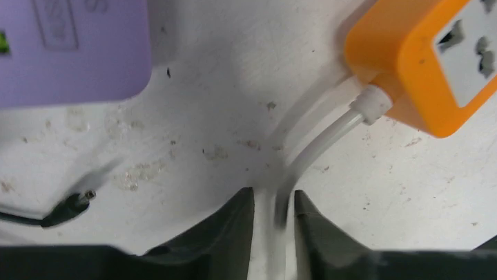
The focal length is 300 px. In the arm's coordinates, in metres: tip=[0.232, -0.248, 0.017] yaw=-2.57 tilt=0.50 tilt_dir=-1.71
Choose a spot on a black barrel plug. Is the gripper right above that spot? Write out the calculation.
Black barrel plug: at (68, 205)
Going straight down, the gripper lands at: (268, 185)
Error right in the picture ≈ -0.081 m
Error up in the picture ≈ 0.021 m (measured parallel to the ground, though from here the point appears below the landing spot)
Picture right, in the arm's axes = (cos(yaw), sin(yaw)) = (cos(-2.57), sin(-2.57)) = (-0.841, -0.541)
Picture up, in the arm's axes = (-sin(yaw), cos(yaw)) = (0.541, -0.841)
Move = error right × picture right + error up × picture up = -0.081 × (-0.841, -0.541) + 0.021 × (0.541, -0.841) = (0.079, 0.026) m
Goal = tip + move = (0.232, -0.248) + (0.079, 0.026) = (0.311, -0.222) m
Length of the move = √(0.079² + 0.026²) = 0.083 m
Lined up (within 0.02 m)? 0.083 ≥ 0.02, so no
